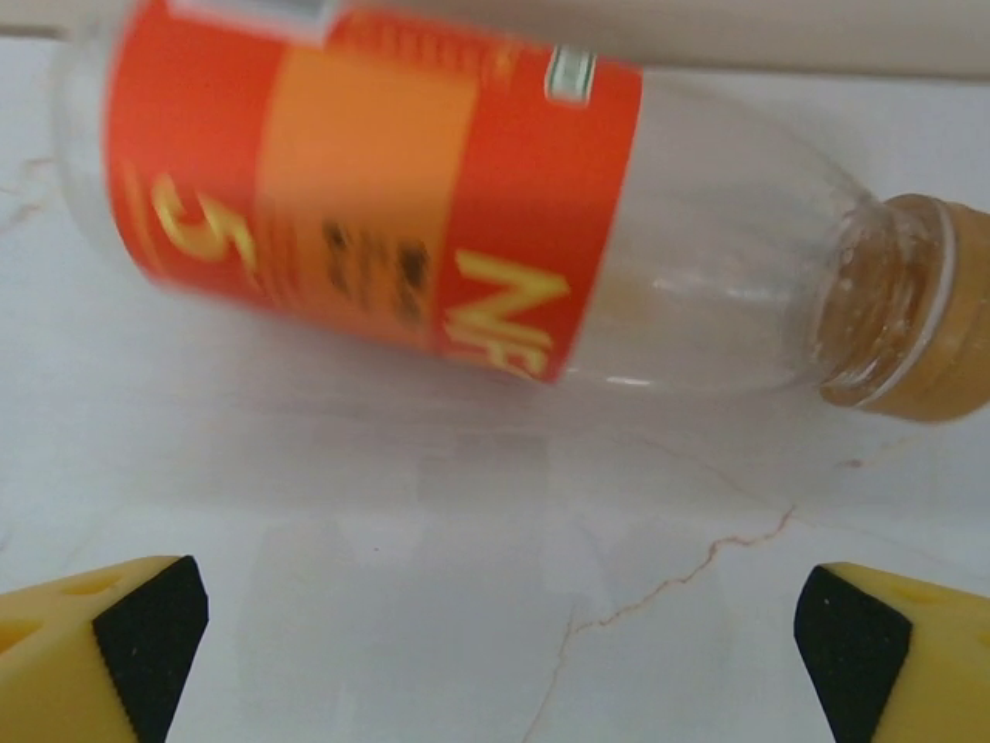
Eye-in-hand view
> In the gripper frame, what is the left/right and up/down move toward the bottle?
right: 6.3 cm and up: 3.6 cm
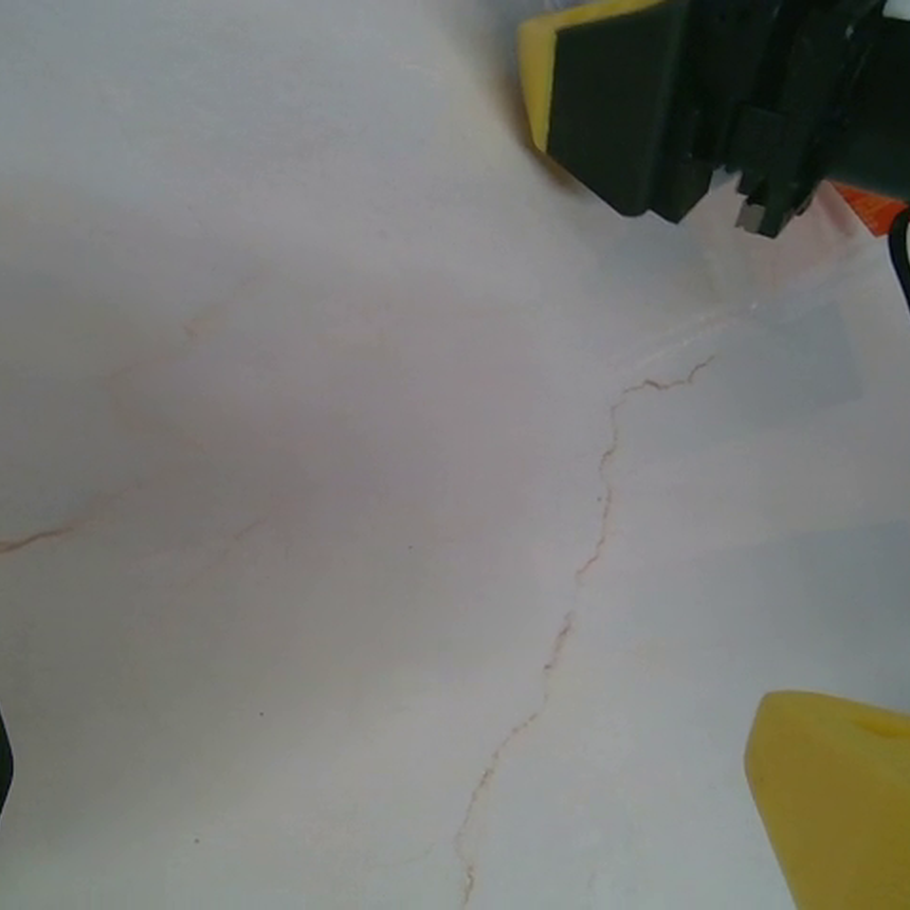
> In the gripper frame, what is the left/right and up/down move toward the thin brown crack at (x=465, y=835)?
right: 1.9 cm and down: 6.7 cm
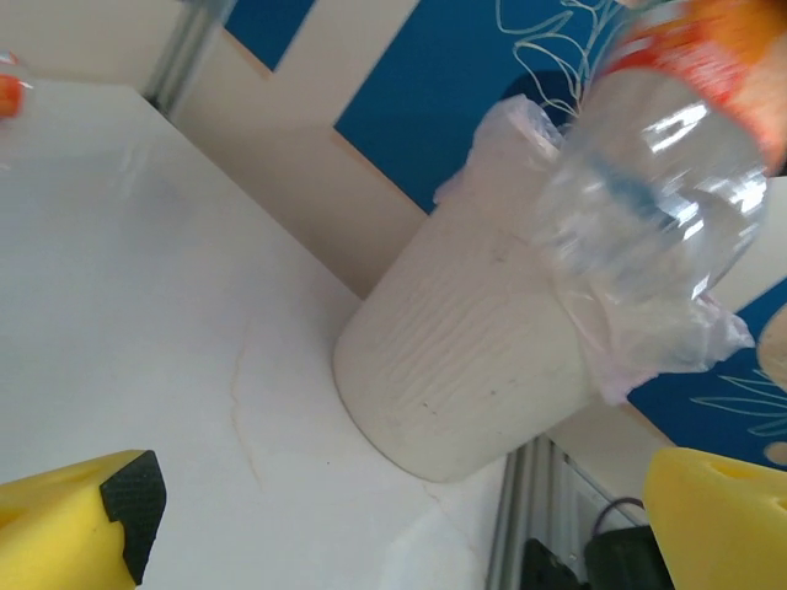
> In the gripper frame, what is the left/right and up/down move toward the orange label at (x=726, y=46)?
right: 11.7 cm and up: 7.8 cm
